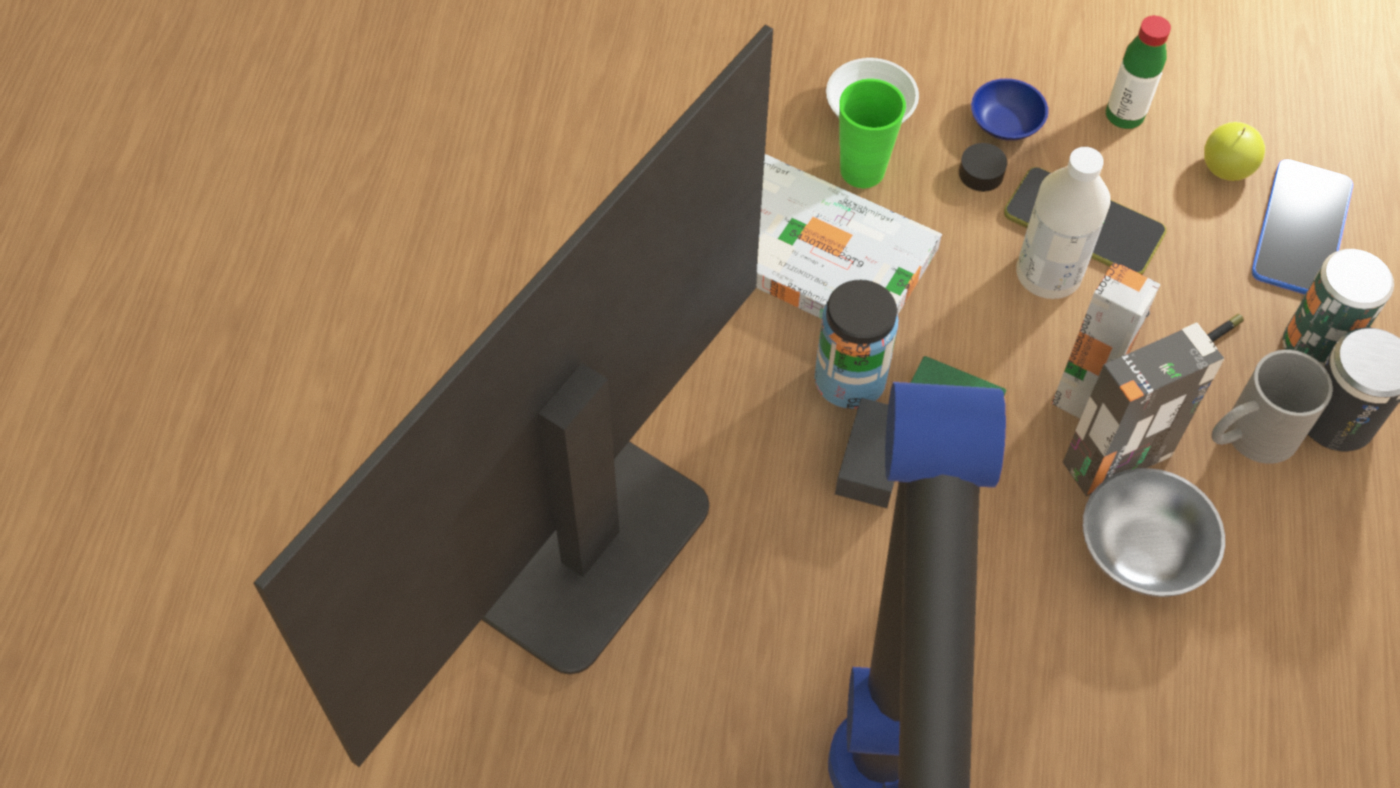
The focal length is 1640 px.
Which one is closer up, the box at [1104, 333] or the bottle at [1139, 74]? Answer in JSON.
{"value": "box"}
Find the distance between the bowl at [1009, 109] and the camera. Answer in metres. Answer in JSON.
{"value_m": 1.76}
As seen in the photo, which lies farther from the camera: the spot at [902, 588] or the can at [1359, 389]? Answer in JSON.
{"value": "can at [1359, 389]"}
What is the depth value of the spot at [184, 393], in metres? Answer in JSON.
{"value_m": 1.58}
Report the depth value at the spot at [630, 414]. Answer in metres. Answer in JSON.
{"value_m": 1.43}
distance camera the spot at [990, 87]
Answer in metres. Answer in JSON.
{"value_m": 1.76}
